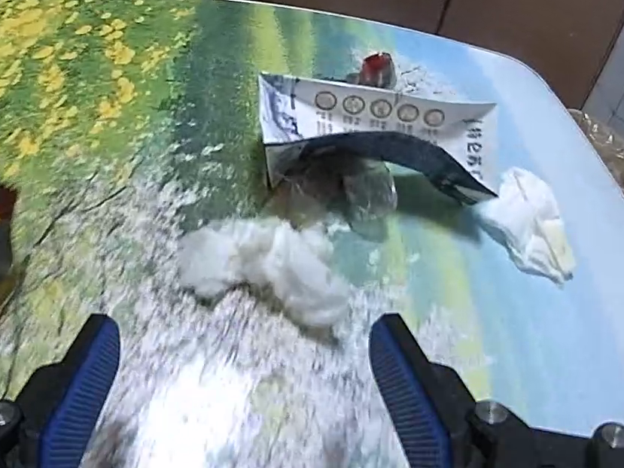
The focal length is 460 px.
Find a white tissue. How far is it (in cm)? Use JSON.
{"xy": [262, 253], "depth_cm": 18.0}
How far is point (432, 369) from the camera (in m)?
0.09
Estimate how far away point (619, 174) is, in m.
0.73
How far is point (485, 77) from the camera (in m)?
0.37
